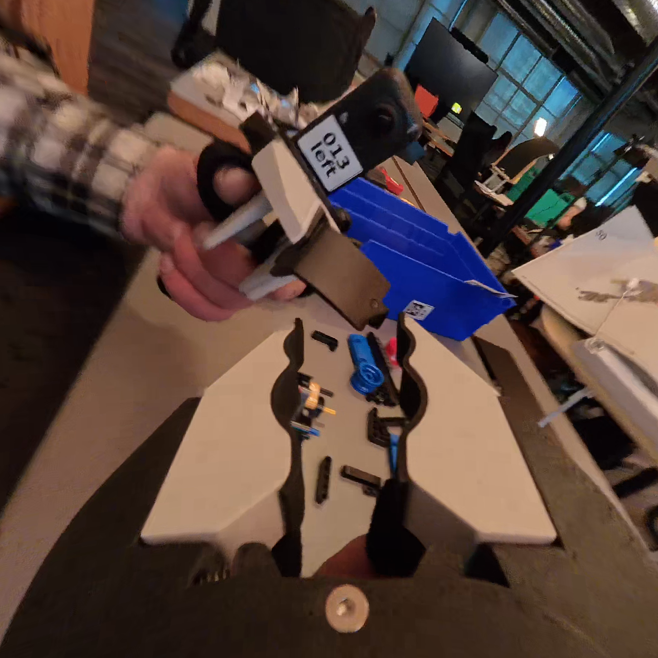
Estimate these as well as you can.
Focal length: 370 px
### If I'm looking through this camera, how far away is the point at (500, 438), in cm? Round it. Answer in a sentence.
Its depth is about 8 cm.

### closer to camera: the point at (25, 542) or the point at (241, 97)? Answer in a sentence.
The point at (25, 542) is nearer.

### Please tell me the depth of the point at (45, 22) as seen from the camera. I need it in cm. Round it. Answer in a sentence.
It's roughly 53 cm from the lens.

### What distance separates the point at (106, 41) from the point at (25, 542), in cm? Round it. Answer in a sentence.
The distance is about 395 cm.

